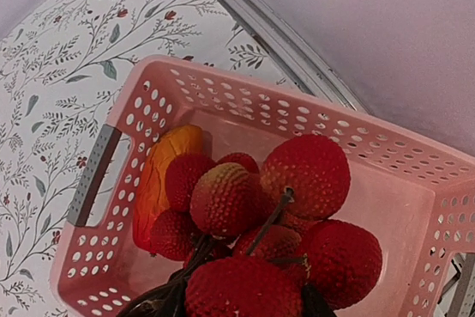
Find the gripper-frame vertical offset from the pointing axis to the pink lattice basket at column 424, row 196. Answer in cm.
The up/down move of the end effector in its own frame that lines it up with the pink lattice basket at column 424, row 196 is 5.4 centimetres down.
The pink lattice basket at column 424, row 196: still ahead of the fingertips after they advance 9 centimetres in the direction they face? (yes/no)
Yes
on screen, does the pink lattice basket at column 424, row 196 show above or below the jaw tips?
In the frame, the pink lattice basket at column 424, row 196 is above the jaw tips.
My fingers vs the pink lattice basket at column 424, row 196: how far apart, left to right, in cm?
For the pink lattice basket at column 424, row 196: 17.2 centimetres to the right.
